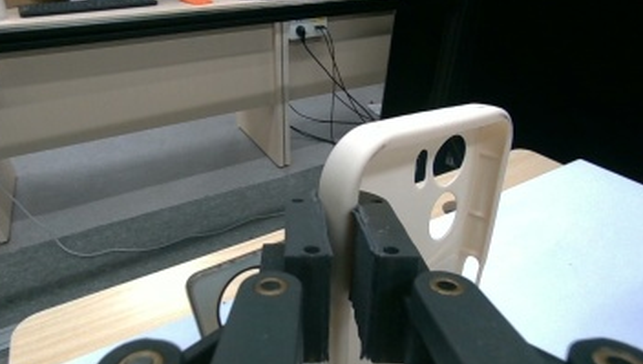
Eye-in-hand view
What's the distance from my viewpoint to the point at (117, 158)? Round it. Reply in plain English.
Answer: Around 199 cm.
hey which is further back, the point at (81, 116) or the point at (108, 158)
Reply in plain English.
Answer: The point at (108, 158) is further.
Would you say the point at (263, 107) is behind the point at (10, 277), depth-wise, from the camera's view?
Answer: yes
